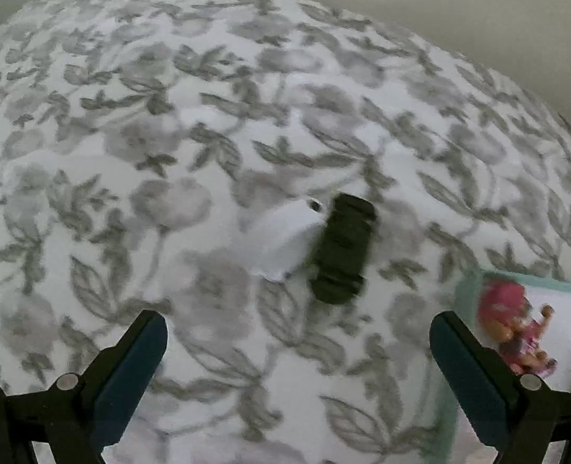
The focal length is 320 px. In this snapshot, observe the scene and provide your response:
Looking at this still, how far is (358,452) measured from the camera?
0.584ft

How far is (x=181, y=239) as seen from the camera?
0.744ft

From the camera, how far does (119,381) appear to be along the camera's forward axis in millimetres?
74

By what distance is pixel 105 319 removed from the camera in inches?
7.92

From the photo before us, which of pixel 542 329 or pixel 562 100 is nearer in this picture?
pixel 542 329

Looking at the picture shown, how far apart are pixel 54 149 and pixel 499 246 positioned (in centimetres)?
41.8

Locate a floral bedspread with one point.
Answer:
(87,135)

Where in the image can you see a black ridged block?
(344, 254)

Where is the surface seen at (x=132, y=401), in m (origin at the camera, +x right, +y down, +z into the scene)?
(-0.045, 0.050, 0.079)

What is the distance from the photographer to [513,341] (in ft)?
0.603

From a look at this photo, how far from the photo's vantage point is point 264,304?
0.213 m

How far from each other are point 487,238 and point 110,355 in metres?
0.273

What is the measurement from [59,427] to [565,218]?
40.0 centimetres

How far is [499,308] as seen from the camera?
18.4cm

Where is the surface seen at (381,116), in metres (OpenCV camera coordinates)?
(0.089, -0.107, 0.277)

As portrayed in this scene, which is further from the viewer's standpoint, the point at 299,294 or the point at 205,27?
the point at 205,27

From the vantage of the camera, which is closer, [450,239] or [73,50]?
[450,239]

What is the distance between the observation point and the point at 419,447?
0.178 m

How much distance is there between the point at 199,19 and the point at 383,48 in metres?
0.227
